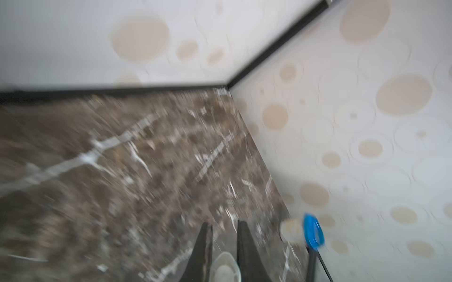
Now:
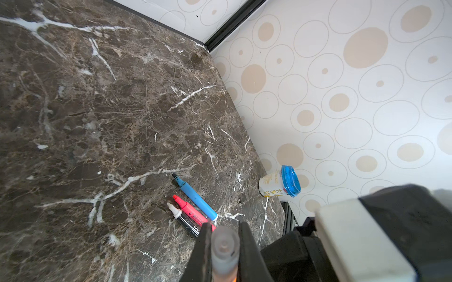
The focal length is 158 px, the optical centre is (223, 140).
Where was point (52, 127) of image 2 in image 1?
[108, 246]
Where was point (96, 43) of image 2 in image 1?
[134, 146]
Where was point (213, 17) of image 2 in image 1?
[234, 64]
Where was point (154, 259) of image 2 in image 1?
out of view
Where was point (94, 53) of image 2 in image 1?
[134, 157]
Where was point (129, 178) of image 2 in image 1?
[162, 269]
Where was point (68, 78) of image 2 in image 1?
[117, 194]
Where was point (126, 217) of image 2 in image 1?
out of view
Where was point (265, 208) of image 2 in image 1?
[286, 255]
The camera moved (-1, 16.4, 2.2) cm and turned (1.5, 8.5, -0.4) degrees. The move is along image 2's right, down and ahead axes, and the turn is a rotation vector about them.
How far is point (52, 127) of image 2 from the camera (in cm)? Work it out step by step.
Match in image 1: (108, 246)
Lens distortion: small, but non-square pixels can throw off triangulation
Depth by eye ≈ 17.8 cm
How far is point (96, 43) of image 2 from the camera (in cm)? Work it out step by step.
Match in image 1: (134, 146)
Lens distortion: small, but non-square pixels can throw off triangulation
Depth by eye ≈ 25.7 cm
